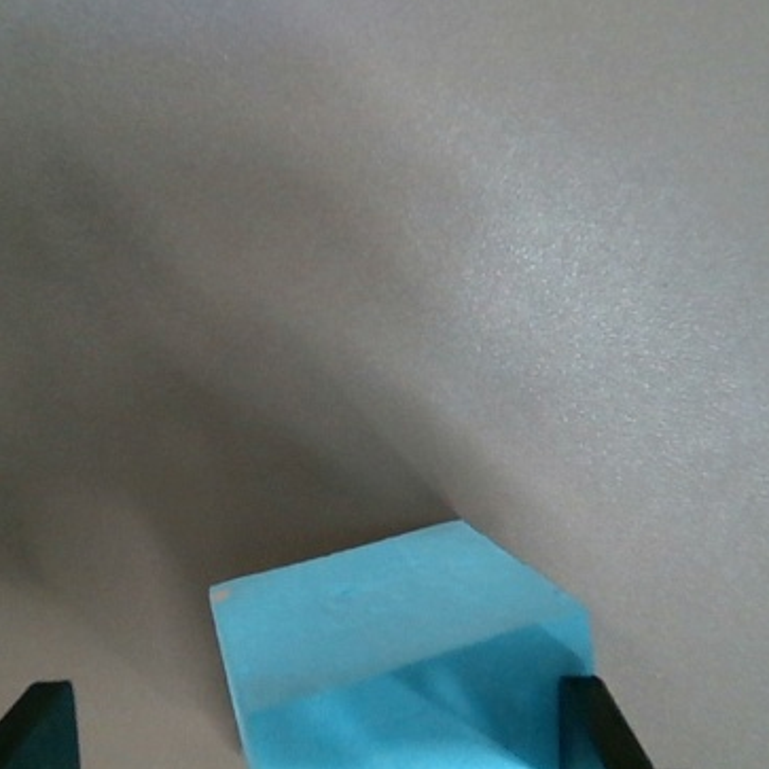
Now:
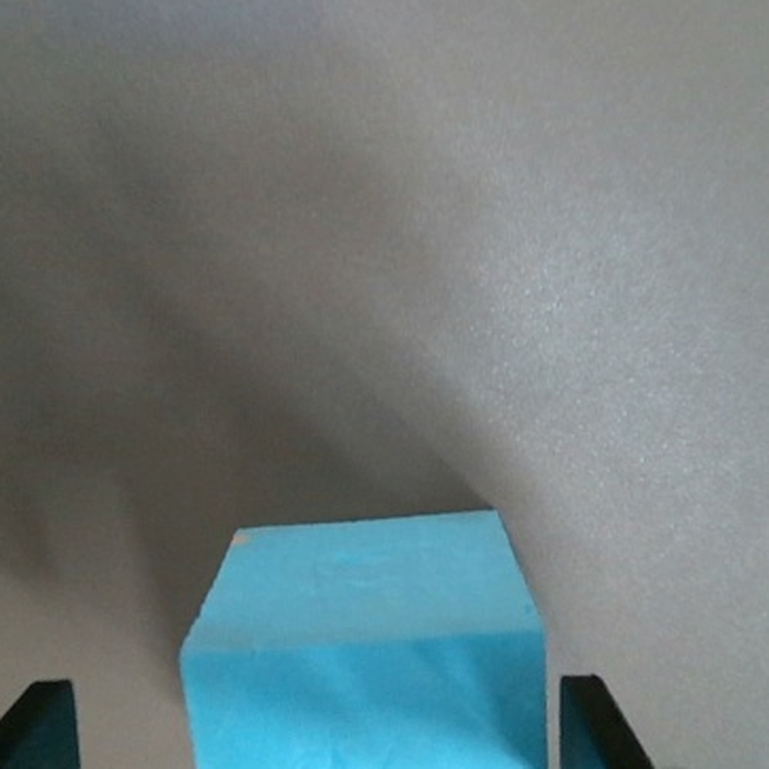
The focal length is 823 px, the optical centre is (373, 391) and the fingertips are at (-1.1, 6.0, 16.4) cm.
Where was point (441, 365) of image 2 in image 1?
[425, 375]
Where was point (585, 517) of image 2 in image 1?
[574, 519]
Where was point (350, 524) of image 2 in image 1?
[325, 558]
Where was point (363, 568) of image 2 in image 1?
[371, 595]
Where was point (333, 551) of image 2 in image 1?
[327, 586]
